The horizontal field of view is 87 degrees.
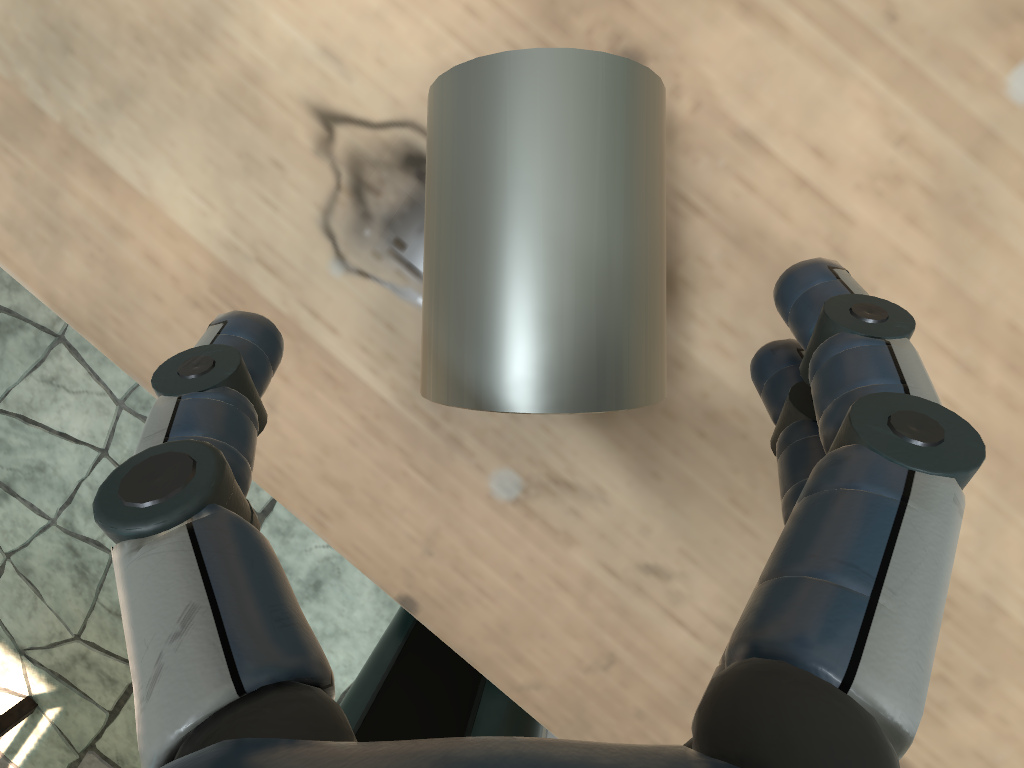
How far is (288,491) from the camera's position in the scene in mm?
247

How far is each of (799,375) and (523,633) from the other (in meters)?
0.183

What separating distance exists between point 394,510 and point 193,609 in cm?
18.3

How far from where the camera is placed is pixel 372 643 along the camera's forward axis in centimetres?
129.7

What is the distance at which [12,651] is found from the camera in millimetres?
1485

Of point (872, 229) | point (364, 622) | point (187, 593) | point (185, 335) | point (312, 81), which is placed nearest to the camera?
point (187, 593)

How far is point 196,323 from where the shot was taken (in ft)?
0.785

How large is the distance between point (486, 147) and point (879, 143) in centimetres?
14.4

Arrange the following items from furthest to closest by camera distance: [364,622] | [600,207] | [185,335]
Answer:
1. [364,622]
2. [185,335]
3. [600,207]

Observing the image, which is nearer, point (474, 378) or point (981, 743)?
point (474, 378)

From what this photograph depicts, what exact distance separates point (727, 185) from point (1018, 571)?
18.3cm

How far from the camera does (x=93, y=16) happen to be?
222 millimetres

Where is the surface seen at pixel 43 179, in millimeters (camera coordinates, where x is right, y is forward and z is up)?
(-207, 238, 90)

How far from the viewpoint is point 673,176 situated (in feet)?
0.650

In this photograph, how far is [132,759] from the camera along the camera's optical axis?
4.879ft

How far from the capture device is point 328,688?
6.3cm

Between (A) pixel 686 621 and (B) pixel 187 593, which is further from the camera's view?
(A) pixel 686 621

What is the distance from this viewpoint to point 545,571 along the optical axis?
23.4 cm

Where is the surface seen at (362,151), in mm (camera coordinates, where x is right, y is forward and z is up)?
(-59, 214, 92)

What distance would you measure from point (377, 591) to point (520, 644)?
44.80 inches

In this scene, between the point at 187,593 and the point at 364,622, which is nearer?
the point at 187,593

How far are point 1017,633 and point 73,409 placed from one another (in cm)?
167.7

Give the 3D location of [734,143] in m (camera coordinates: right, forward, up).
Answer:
(0.080, 0.193, 0.086)
